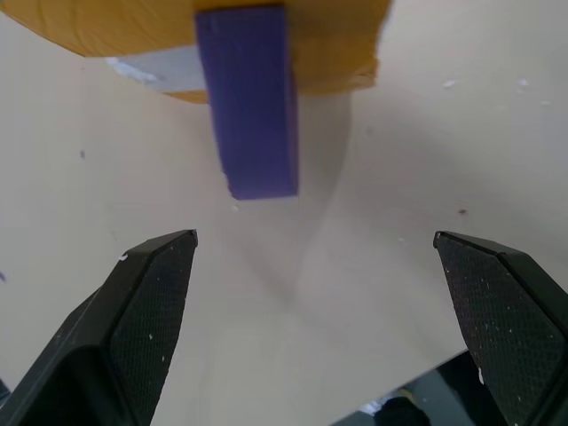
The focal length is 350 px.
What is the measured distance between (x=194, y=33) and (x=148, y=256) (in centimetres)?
5.4

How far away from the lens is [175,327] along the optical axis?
0.083 m

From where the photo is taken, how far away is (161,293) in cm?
7.7

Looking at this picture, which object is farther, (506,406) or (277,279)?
(277,279)

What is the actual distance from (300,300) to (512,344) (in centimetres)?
14.7

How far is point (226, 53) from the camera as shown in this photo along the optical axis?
0.270 ft

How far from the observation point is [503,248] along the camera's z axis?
0.079 metres

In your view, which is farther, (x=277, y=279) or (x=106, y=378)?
(x=277, y=279)

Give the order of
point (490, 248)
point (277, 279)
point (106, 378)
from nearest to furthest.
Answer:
1. point (106, 378)
2. point (490, 248)
3. point (277, 279)

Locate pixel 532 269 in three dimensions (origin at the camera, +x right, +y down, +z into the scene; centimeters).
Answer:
(5.2, 1.1, 7.2)

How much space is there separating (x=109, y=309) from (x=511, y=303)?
7.8 centimetres

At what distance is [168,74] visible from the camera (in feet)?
0.363

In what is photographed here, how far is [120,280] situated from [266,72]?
0.058 metres

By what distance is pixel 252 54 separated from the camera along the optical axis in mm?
83

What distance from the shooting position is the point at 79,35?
9.0 centimetres

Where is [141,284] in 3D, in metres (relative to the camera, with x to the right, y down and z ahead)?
(-0.028, 0.014, 0.068)

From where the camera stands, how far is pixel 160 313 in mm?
75

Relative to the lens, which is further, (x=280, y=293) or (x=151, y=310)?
(x=280, y=293)

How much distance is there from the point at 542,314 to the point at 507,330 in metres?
0.011

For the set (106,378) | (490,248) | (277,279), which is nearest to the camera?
(106,378)

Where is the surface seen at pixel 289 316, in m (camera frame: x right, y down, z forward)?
(0.003, 0.062, 0.212)

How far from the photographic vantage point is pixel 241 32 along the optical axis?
3.14 inches

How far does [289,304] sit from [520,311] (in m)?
0.153
